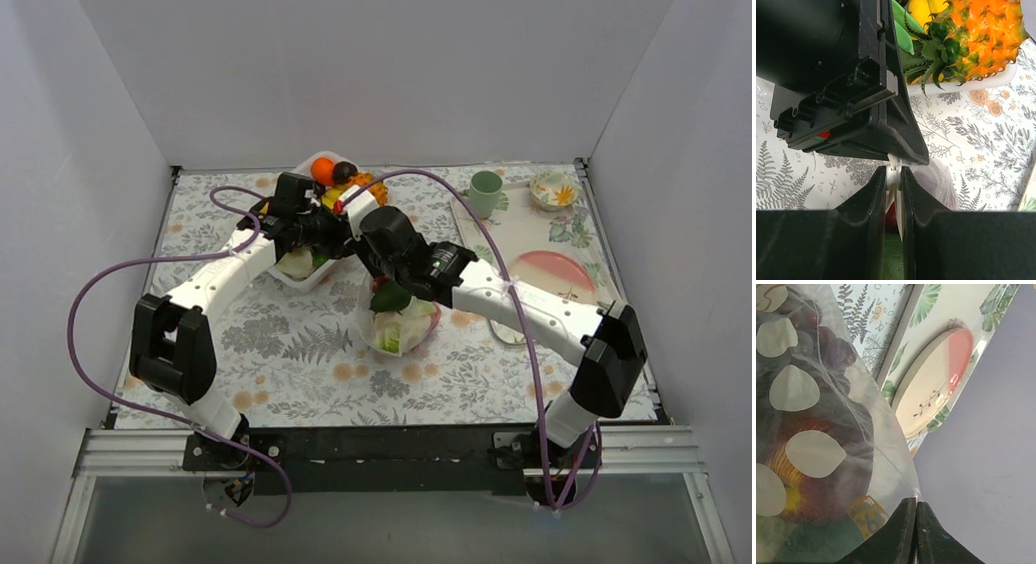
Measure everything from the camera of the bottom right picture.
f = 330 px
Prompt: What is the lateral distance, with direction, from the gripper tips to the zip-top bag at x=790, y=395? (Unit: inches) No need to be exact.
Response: From here, 3 inches left.

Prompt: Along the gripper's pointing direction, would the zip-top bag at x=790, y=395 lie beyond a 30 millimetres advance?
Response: Yes

